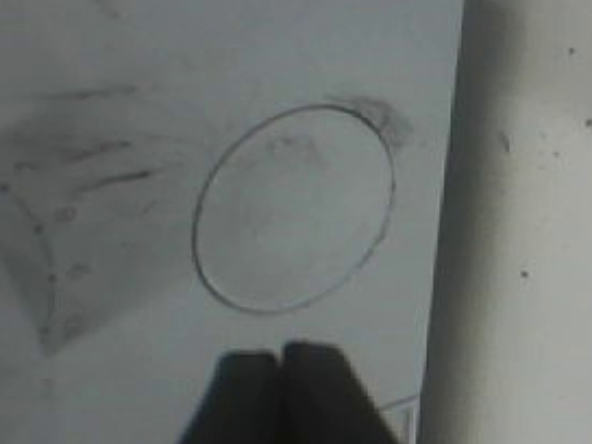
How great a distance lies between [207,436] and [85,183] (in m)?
0.059

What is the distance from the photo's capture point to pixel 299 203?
0.167 meters

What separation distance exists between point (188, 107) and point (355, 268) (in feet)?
0.150

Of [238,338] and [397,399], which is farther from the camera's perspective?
[397,399]

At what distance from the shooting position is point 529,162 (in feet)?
0.620

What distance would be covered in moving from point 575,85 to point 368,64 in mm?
36

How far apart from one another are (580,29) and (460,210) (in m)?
0.050

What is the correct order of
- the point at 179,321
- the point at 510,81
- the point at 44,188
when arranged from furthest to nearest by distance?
the point at 510,81
the point at 179,321
the point at 44,188

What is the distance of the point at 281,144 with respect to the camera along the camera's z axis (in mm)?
160

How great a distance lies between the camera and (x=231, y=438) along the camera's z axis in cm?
9.6

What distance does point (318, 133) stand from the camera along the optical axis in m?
0.163

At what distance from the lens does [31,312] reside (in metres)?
0.151

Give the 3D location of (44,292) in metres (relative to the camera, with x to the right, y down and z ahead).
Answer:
(-0.035, 0.010, 0.150)

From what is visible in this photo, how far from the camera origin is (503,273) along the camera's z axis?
203 mm

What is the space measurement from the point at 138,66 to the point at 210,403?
5.6 cm

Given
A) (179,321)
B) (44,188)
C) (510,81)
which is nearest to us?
(44,188)

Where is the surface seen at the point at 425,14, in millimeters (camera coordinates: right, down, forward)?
(20, -32, 163)

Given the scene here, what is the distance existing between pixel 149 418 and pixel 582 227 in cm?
7.7

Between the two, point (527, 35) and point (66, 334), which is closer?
point (66, 334)

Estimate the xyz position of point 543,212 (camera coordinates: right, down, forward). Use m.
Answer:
(0.043, -0.002, 0.189)

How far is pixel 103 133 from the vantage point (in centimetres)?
14.4

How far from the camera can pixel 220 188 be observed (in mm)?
158
